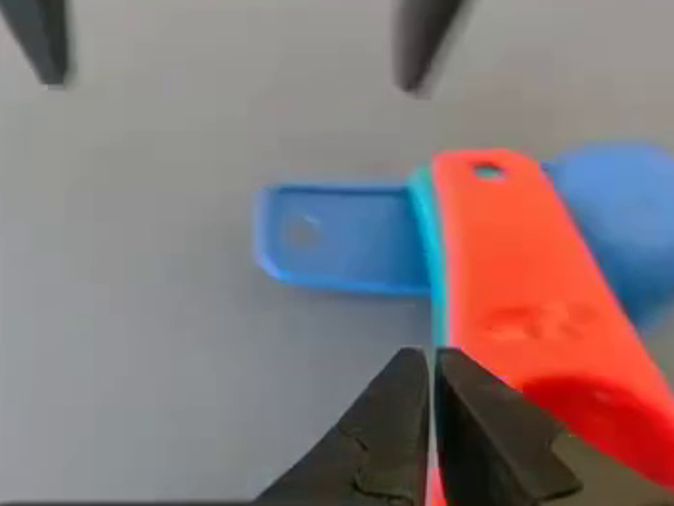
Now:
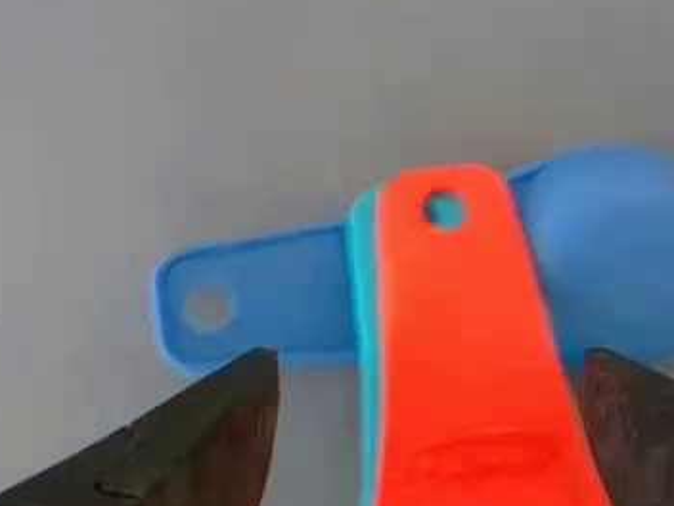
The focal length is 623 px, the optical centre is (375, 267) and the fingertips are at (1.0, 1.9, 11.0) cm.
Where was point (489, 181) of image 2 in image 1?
[524, 160]
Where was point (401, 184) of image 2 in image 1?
[453, 157]
